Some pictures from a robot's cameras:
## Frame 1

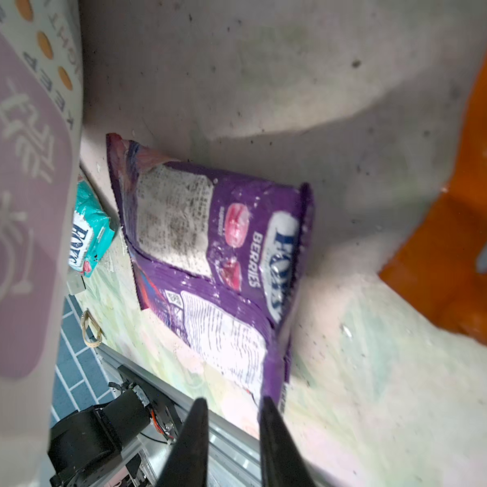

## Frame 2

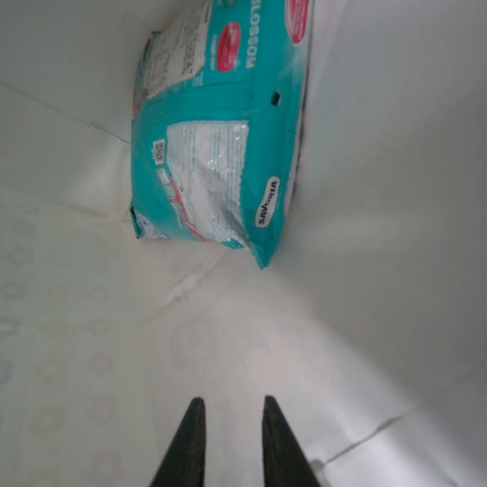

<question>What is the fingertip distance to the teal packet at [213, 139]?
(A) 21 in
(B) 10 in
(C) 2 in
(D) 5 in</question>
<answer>(D)</answer>
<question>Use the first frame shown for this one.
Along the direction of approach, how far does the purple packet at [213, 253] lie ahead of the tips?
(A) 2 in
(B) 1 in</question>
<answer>(A)</answer>
